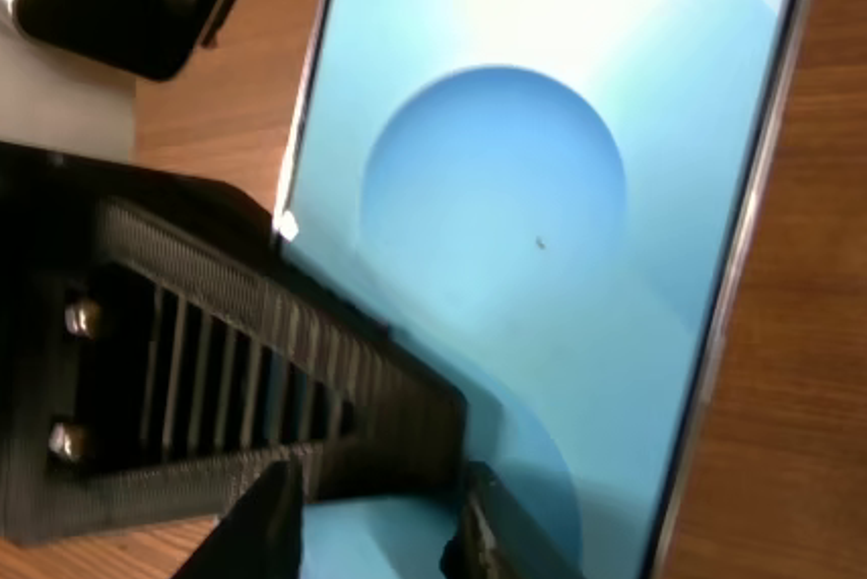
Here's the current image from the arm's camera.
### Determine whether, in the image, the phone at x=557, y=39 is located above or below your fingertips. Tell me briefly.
In the image, the phone at x=557, y=39 is above the fingertips.

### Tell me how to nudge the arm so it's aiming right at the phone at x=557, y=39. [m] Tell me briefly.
0.026 metres right and 0.059 metres up, roughly.

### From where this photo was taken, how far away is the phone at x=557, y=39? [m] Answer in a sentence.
That's 0.096 metres.

